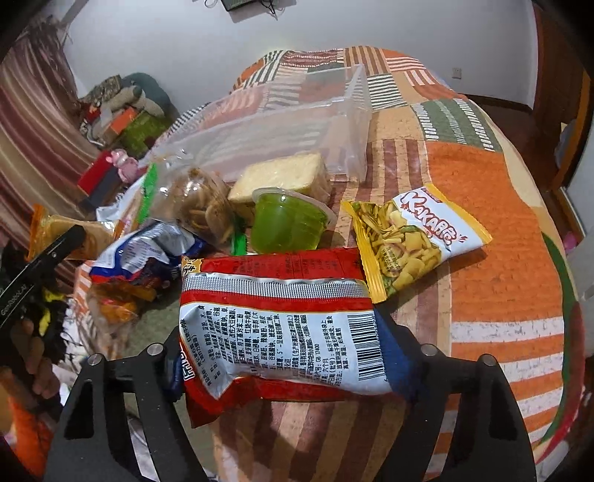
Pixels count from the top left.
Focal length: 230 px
Locate the yellow Kakabe packet and estimate the distance from the camera (millimeters). Don't guess: give 'not visible' if it isn't shown.
<412, 234>, 109 mm
How far are the bread slice at <282, 174> and the point at <436, 358> from each other? Don't guess: give 'not visible' if it isn't shown.
The straight-line distance between the bread slice at <282, 174> and the point at <436, 358> is 155 mm.
Do you see a green jelly cup anywhere? Yes or no?
Yes.
